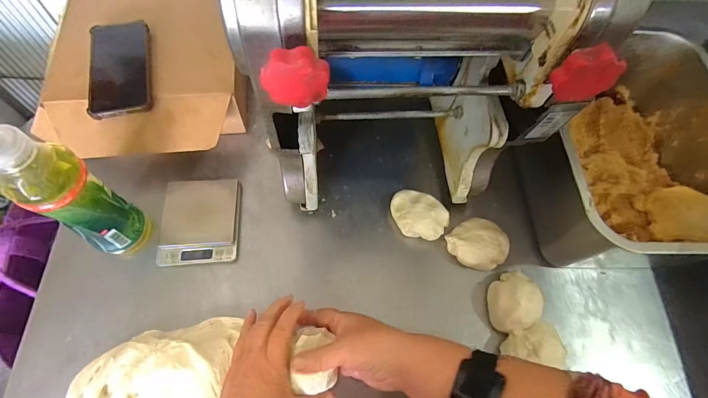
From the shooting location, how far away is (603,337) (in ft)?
1.561

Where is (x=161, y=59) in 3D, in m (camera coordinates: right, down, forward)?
(-0.282, -0.205, 0.521)

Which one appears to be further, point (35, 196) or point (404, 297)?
point (404, 297)

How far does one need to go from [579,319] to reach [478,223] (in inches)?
7.29

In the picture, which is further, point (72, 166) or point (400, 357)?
point (72, 166)

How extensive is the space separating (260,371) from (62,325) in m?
0.295

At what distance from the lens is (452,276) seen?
1.637 ft

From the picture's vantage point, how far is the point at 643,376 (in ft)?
1.470

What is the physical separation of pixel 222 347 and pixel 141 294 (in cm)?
15.9

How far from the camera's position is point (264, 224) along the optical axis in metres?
0.515

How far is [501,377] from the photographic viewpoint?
0.292 meters

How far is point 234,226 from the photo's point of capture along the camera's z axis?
49.9 centimetres

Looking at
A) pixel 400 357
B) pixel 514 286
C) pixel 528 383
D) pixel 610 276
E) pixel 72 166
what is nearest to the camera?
pixel 528 383

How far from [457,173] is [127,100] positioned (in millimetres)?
486

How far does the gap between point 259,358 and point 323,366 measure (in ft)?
0.210

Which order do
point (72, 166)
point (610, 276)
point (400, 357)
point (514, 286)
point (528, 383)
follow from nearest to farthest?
point (528, 383)
point (400, 357)
point (72, 166)
point (514, 286)
point (610, 276)

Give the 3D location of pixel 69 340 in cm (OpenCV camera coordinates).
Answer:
(-35.1, 17.5, 44.0)

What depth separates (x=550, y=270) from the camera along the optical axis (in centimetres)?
50.7

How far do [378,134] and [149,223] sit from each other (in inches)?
14.62

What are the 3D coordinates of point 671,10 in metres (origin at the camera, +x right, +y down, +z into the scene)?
(0.741, -0.439, 0.829)

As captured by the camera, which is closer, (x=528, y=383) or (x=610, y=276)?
(x=528, y=383)

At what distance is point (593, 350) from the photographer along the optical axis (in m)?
0.470

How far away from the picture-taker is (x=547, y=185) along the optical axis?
49.6 centimetres
